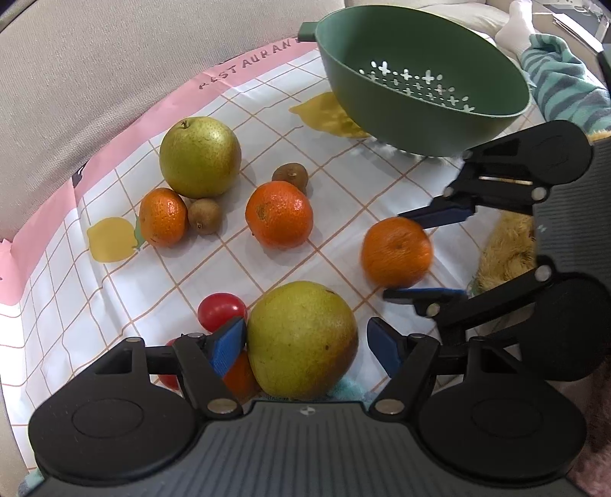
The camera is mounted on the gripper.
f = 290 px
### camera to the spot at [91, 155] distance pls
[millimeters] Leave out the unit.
300

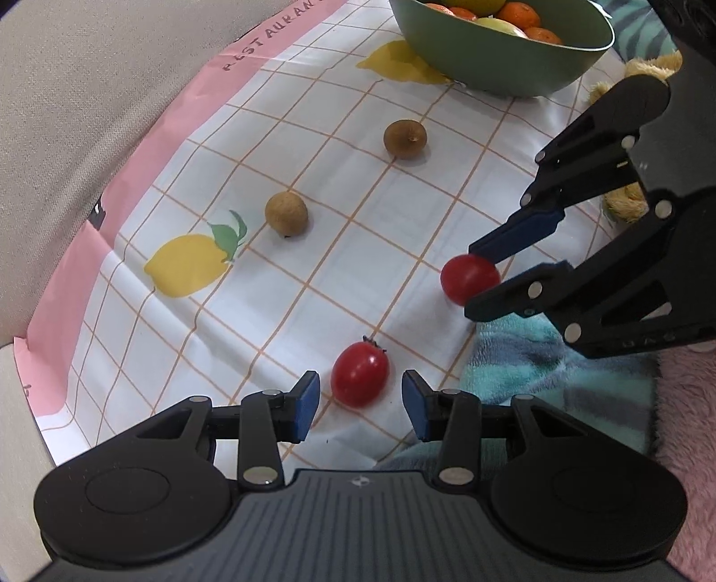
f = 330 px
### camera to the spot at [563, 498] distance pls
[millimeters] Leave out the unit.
46

